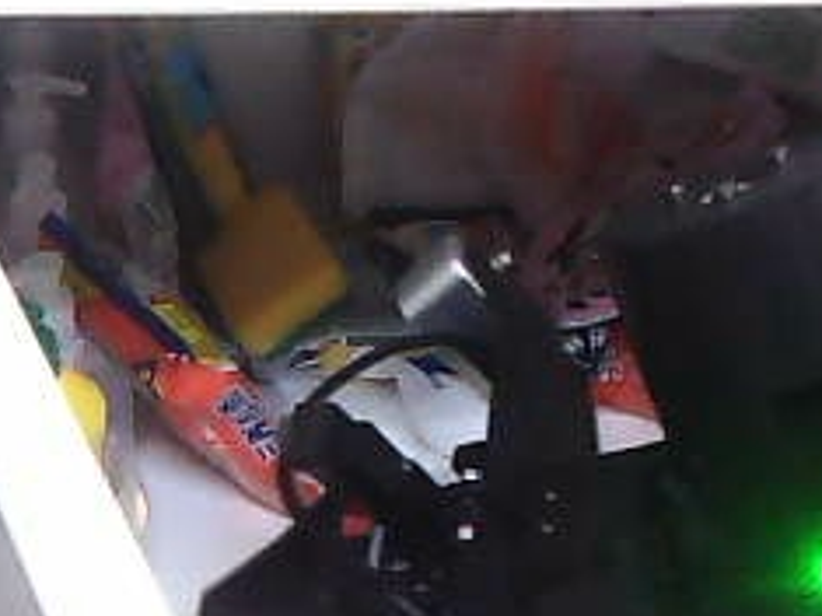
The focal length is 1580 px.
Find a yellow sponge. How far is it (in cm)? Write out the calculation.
Location: (274, 274)
Opposite edges: (217, 307), (318, 231)
Span in the image = √((318 - 217)² + (307 - 231)²) = 126 px
True span ≈ 7.5 cm
Distance from the camera = focal length · true span / span in the image = 1580 · 7.5 / 126 = 94.0 cm
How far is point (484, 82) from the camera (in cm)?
101.7
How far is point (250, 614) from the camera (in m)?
0.46
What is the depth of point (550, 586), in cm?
40.0
